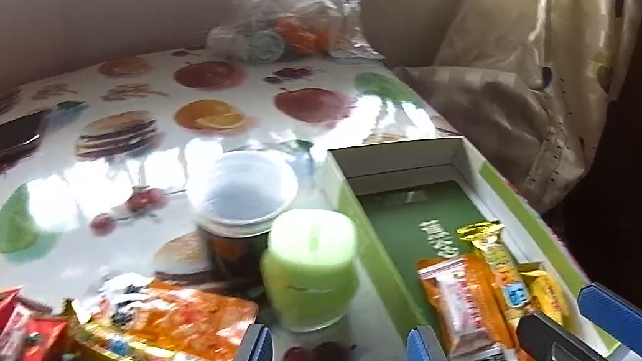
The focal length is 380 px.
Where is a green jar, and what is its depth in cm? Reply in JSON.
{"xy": [308, 269], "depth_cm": 19.6}
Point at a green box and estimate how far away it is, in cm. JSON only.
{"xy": [402, 157], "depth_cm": 34.2}
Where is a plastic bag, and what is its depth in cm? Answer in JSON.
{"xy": [296, 1], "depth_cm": 42.7}
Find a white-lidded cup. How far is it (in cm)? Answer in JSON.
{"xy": [246, 194], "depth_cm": 22.9}
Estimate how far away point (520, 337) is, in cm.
14.4
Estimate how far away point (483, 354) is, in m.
0.224
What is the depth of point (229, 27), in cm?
45.7
